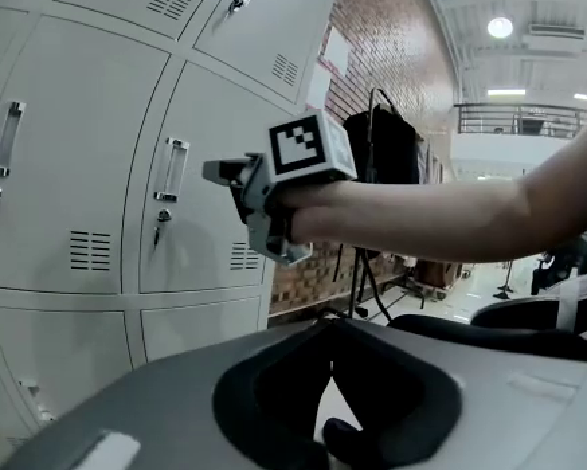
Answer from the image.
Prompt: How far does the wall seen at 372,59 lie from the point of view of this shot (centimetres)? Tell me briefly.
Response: Roughly 121.7 centimetres from the viewpoint.

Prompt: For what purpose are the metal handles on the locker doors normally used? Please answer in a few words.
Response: Pulling the locker doors open

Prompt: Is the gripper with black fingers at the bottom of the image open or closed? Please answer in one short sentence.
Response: The gripper is closed.

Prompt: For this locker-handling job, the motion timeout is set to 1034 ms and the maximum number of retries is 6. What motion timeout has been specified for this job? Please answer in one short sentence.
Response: The motion timeout is 1034 ms.

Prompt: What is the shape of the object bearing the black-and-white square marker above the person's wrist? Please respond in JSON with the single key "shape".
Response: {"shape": "cube"}

